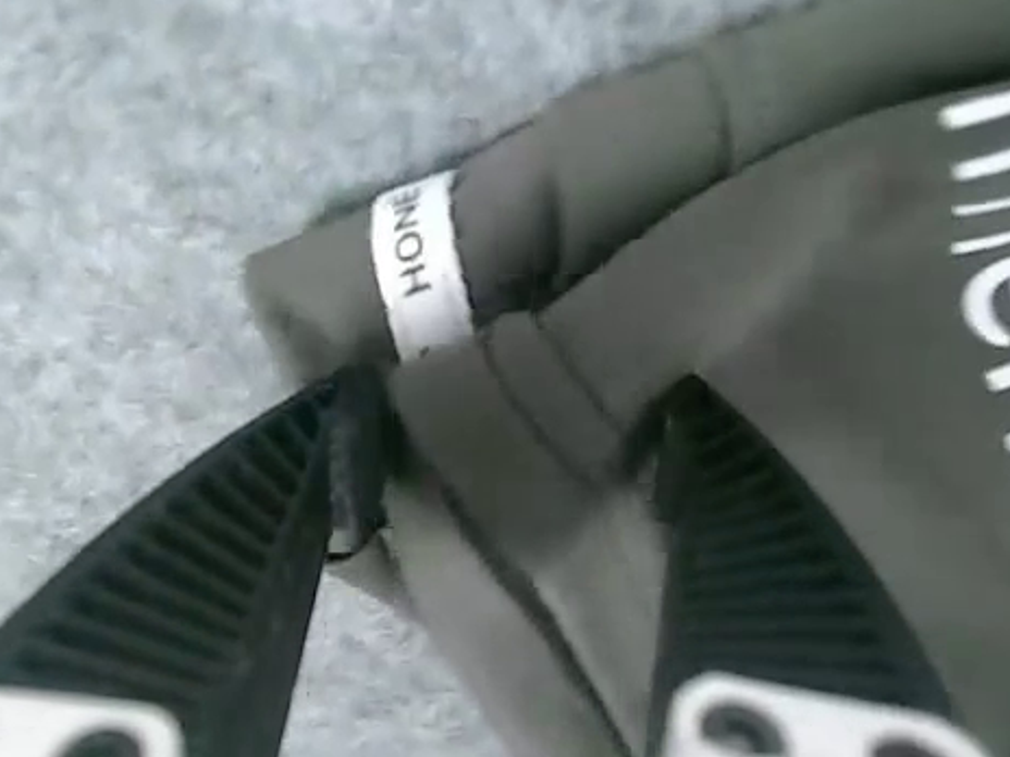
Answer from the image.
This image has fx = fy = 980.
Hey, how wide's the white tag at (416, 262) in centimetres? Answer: 1.2 cm
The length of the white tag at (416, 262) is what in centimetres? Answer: 2.2 cm
